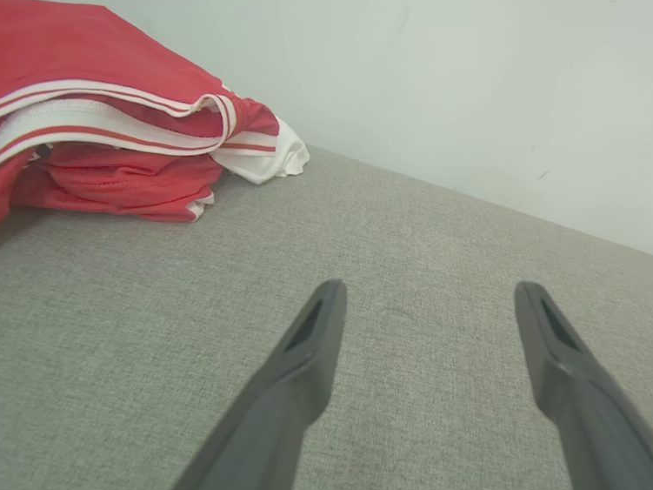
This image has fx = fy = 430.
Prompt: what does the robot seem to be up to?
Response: probably picking up or folding clothing

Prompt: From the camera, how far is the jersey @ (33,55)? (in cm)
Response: 26.1

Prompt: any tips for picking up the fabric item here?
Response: pinch a loose fold and lift gently

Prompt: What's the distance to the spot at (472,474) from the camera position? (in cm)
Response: 19.0

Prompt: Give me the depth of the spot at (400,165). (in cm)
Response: 64.1

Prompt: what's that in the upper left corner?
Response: it's a crumpled piece of red clothing with white striped trim.

